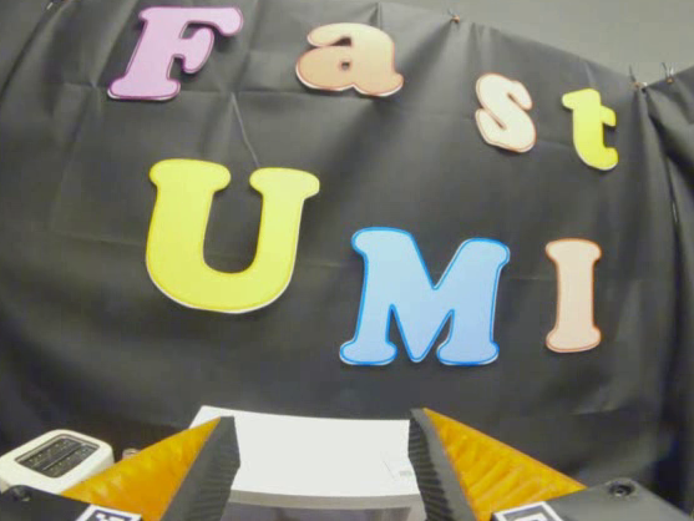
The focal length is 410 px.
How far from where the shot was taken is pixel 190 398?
71.1cm

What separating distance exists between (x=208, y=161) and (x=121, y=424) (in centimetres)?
67.1

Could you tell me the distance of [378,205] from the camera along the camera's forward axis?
0.85 meters

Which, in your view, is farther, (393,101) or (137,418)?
(393,101)

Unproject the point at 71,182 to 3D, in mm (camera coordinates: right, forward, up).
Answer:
(-608, 713, 189)

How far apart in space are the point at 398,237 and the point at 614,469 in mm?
1030

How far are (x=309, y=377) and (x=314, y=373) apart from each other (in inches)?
0.53

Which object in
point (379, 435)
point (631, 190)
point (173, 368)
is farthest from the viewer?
point (631, 190)

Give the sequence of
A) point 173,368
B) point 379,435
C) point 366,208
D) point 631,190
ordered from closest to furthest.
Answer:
point 379,435 → point 173,368 → point 366,208 → point 631,190

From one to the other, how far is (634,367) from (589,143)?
29.11 inches

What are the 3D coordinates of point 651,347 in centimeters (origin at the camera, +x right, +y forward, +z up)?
(88.7, 88.3, -29.8)

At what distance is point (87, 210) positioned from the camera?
716 mm

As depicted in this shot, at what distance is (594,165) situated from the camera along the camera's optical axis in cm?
95.7

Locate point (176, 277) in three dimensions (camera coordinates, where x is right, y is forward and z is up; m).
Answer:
(-0.340, 0.744, -0.041)

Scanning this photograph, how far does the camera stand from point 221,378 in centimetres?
73.4

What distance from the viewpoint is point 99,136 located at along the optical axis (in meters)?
0.74

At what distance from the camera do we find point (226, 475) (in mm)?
129

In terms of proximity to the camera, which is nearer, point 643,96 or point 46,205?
point 46,205

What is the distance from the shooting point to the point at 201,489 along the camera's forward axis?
0.10 m

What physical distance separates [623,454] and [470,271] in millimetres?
835

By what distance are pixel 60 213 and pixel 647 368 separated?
1.58 meters

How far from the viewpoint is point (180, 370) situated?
0.72 m
